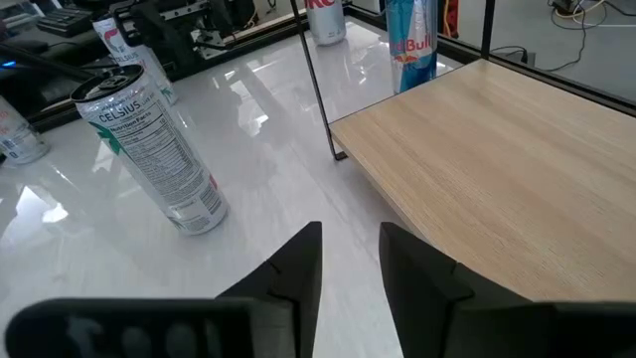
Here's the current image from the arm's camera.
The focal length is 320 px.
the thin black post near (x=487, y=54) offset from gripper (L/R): Right: 0.18 meters.
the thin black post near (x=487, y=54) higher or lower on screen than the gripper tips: Higher.
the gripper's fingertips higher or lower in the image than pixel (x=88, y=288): Higher.
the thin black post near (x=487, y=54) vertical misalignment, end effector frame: Up: 0.06 meters.
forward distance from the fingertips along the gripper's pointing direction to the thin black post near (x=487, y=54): 0.30 meters.
